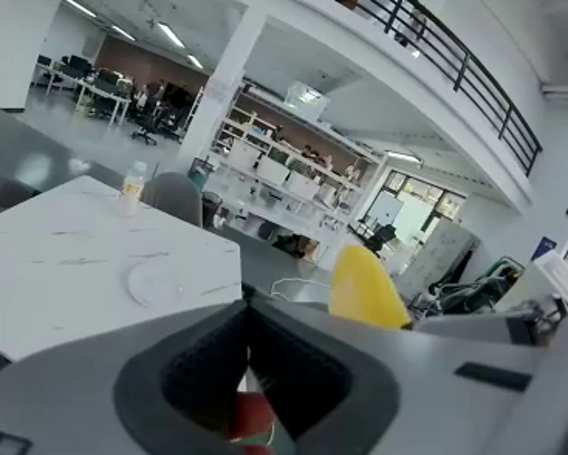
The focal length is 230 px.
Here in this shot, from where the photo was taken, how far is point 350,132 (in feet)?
18.747

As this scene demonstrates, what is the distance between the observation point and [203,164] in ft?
7.502

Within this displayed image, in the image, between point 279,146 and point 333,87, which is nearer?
point 279,146

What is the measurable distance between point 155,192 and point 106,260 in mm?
697

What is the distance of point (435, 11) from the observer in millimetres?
2275

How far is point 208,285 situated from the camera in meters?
0.643

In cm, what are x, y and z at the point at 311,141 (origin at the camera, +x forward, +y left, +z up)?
(534.0, -70.6, 202.0)

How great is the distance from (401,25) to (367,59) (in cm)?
92.0

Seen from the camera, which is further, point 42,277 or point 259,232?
point 259,232

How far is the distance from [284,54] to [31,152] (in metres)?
3.995

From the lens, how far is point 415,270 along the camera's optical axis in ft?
16.350

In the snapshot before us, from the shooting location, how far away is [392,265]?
5.776m

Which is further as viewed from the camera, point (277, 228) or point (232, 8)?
point (277, 228)

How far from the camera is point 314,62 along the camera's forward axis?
3.131 m

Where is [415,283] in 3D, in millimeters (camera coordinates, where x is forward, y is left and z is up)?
(4857, -2804, -1257)

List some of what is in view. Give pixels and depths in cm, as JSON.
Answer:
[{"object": "small plate", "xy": [153, 285], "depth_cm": 52.3}]

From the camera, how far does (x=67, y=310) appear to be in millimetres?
329

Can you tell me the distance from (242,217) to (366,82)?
2.556 metres
